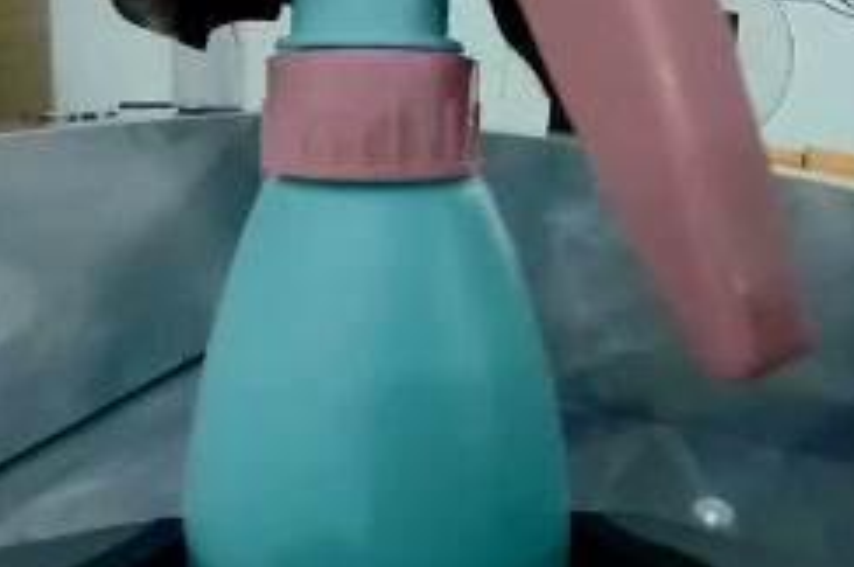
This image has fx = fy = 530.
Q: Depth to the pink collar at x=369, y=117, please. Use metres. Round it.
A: 0.06
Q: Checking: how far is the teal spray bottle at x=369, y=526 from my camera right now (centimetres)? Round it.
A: 6
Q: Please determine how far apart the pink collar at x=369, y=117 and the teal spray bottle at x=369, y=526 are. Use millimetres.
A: 49
